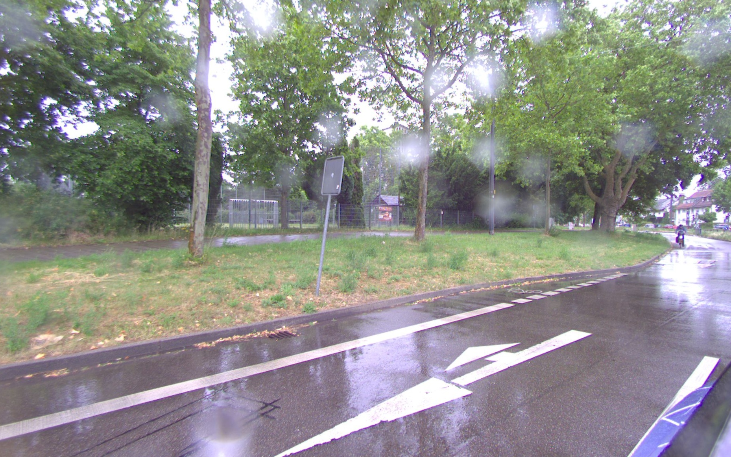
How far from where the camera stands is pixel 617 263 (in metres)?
13.6

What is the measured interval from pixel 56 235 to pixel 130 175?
2.85 m

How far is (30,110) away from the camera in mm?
12878

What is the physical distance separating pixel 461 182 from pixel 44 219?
24.6 m

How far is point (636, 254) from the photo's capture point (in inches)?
654

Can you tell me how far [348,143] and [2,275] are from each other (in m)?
15.9

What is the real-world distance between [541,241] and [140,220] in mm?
16924

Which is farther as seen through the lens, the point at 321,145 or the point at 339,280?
the point at 321,145

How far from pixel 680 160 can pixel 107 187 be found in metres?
40.0

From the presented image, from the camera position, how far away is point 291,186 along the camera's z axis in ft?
71.6

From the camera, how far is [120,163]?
1338cm

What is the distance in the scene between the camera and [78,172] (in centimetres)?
1294

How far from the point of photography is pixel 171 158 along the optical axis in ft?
45.4

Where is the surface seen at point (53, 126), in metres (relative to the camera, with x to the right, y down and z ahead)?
(-12.80, -4.03, 15.84)

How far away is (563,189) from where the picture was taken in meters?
50.7

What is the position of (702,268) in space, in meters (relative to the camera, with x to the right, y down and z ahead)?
(11.39, 1.30, 13.34)

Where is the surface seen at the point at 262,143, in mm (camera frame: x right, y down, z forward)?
(-4869, -3847, 18394)

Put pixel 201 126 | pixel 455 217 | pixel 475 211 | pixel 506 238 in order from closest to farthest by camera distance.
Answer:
pixel 201 126
pixel 506 238
pixel 455 217
pixel 475 211

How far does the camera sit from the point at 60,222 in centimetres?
1194

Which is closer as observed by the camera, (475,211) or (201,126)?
(201,126)

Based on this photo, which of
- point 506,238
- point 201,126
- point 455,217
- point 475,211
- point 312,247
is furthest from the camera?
point 475,211

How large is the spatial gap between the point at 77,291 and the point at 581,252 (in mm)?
16397

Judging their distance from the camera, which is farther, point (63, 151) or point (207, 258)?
point (63, 151)
